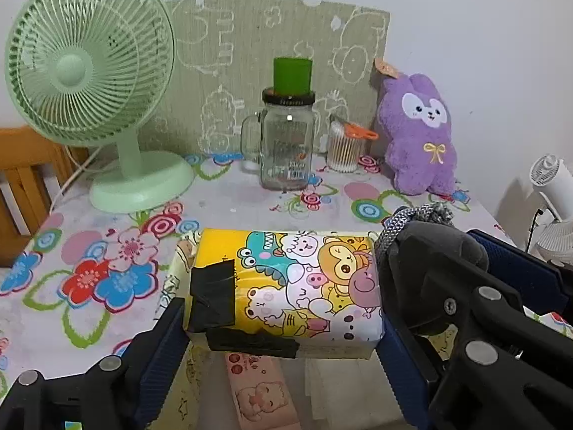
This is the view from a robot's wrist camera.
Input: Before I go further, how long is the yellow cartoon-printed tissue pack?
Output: 2.9 inches
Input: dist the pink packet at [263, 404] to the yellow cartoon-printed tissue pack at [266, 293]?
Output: 4.9 inches
